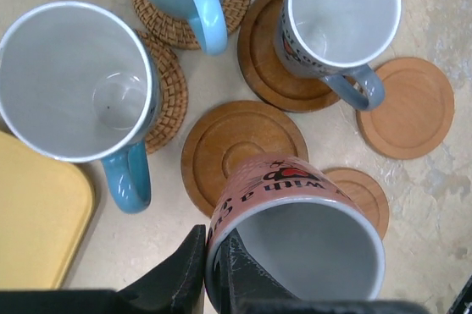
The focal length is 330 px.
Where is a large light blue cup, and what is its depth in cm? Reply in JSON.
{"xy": [73, 80], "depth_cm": 22.8}
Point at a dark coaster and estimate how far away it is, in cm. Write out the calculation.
Location: (268, 63)
Edge pixels: (255, 2), (301, 113)
Span in the image = √((301 - 255)² + (113 - 2)²) = 120 px
Actual span ≈ 9.9 cm
Depth = focal length · actual span / span in the image = 330 · 9.9 / 120 = 27.2 cm
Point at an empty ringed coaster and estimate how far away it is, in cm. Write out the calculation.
Location: (230, 144)
Edge pixels: (183, 177), (288, 118)
Span in the image = √((288 - 183)² + (177 - 118)²) = 120 px
Actual span ≈ 10.2 cm
Depth = focal length · actual span / span in the image = 330 · 10.2 / 120 = 28.0 cm
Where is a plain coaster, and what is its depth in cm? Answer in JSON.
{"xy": [408, 106], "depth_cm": 29.1}
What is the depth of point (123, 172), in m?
0.19
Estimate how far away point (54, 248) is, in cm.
28.3
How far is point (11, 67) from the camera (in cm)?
17.3
